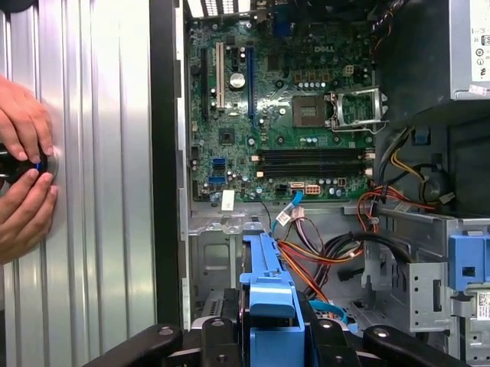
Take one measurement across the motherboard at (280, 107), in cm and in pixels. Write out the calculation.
Actual size ≈ 23.1 cm
Opposite edges: (280, 21), (280, 199)
Size in pixels = 199 − 21 = 178 px
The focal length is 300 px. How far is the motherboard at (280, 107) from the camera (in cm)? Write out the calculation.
Depth = focal length × actual size / size in pixels = 300 × 23.1 / 178 = 38.9 cm
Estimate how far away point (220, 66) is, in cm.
39.6
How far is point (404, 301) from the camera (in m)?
0.334
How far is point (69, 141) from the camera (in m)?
0.419
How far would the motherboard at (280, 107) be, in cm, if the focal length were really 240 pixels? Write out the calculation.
Depth = focal length × actual size / size in pixels = 240 × 23.1 / 178 = 31.1 cm
